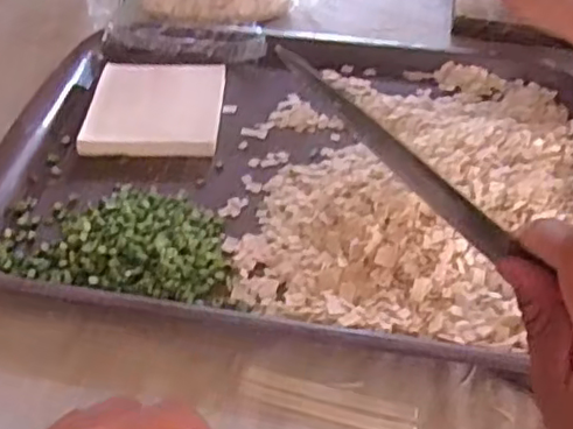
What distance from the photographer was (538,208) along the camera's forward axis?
0.452 metres

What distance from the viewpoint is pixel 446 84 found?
1.901ft

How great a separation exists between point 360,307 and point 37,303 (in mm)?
192

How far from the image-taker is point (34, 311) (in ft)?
1.364

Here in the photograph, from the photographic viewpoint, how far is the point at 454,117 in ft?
1.728

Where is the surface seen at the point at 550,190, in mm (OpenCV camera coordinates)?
(175, -16, 468)

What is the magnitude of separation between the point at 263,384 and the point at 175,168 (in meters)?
0.182

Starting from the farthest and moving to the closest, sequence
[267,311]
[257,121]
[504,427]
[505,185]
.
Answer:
[257,121]
[505,185]
[267,311]
[504,427]

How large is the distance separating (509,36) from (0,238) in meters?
0.453

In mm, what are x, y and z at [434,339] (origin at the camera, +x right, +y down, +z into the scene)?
(84, 71, 399)

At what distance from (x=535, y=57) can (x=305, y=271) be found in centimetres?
31.7

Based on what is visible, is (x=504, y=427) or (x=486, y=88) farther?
(x=486, y=88)

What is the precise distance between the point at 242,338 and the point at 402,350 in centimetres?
9.1

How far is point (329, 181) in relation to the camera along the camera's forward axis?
0.481 m

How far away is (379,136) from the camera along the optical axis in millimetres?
304

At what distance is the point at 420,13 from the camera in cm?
66.9

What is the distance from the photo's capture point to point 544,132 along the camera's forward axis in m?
0.513

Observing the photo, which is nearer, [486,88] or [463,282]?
[463,282]

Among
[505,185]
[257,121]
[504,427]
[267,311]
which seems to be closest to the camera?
[504,427]

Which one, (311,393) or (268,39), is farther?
(268,39)

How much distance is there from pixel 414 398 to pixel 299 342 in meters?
0.071

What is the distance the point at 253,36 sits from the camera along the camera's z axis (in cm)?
60.2

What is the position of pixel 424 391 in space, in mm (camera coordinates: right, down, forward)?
(76, 97, 387)
